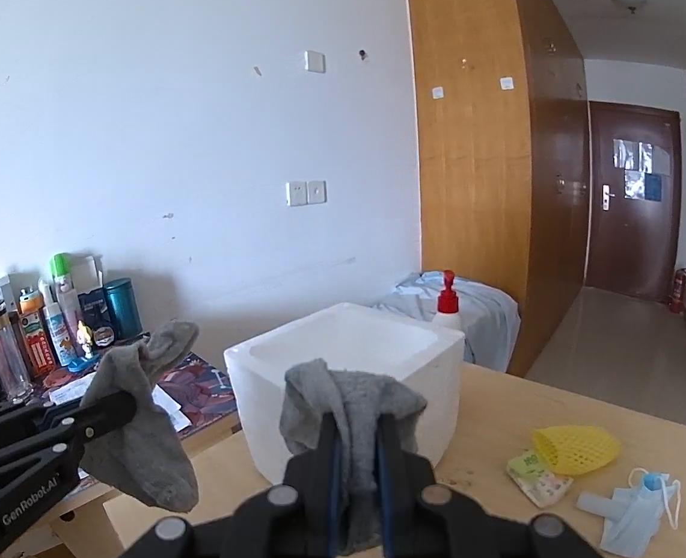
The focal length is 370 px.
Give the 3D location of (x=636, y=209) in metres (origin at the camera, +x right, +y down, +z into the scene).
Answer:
(2.921, -0.823, 2.810)

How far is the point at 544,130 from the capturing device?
60.90 inches

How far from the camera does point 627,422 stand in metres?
0.382

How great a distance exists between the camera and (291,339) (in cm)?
39.5

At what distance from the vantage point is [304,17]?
116.2 centimetres

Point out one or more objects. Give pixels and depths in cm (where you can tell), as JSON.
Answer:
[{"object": "blue face mask", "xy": [632, 515], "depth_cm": 19.1}, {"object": "red pump bottle", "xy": [447, 295], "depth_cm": 44.8}, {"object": "small packet", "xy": [540, 475], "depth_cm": 31.1}, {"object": "yellow mesh sleeve", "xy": [572, 446]}, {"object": "foam box", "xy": [357, 353], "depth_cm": 44.1}]

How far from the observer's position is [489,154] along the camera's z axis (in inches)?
60.49

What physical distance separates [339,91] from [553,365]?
189.9 cm

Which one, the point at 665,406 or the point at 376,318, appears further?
the point at 665,406

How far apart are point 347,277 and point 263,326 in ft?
1.457

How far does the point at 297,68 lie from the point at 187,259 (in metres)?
0.789

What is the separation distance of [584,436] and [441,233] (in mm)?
1563

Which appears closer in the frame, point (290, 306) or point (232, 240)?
point (232, 240)

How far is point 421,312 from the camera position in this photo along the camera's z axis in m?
1.510

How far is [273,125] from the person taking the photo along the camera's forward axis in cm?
117.6

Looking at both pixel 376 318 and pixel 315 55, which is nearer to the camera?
pixel 376 318

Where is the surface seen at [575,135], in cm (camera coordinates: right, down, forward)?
(176.1, -117.9, 229.1)

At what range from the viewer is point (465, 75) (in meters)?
1.503
